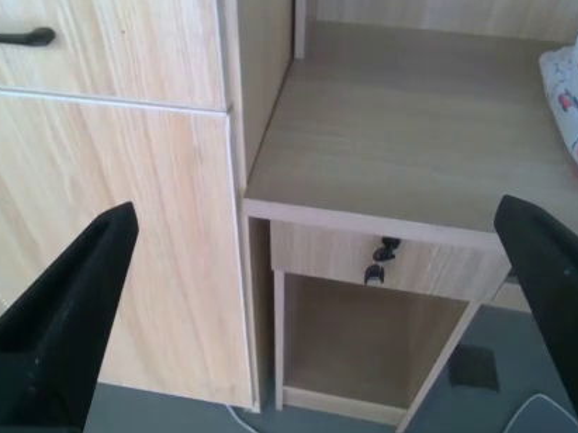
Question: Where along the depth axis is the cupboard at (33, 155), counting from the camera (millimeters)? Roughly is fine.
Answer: 496 millimetres.

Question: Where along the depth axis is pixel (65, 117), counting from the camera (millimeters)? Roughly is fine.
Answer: 453 millimetres.

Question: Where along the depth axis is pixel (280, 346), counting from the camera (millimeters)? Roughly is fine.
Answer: 762 millimetres.

